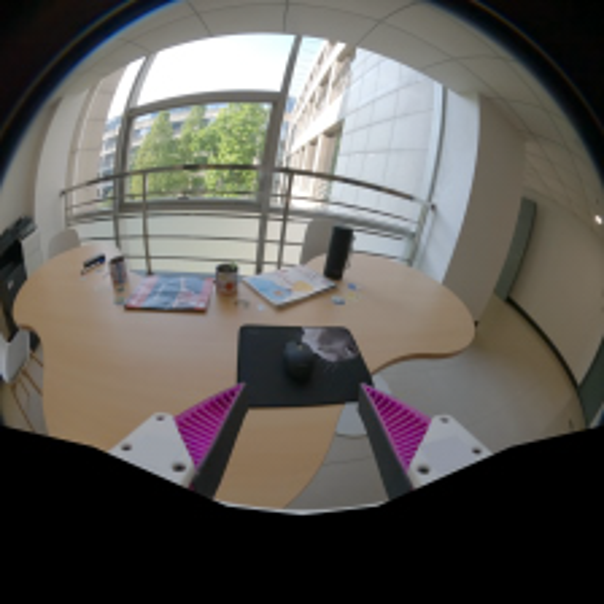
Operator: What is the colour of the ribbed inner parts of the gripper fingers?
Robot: Magenta
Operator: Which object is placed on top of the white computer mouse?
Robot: The computer mouse is black rather than white, and nothing is placed on top of it.
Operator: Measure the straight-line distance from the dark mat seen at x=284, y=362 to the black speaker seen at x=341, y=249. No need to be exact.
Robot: ~522 mm
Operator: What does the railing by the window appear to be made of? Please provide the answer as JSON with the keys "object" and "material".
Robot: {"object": "railing", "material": "metal"}
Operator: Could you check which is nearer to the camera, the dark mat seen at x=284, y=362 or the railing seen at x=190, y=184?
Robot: The dark mat
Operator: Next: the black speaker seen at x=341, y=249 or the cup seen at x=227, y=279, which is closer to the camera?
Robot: The cup
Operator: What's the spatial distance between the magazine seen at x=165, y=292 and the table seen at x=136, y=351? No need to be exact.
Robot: ~265 mm
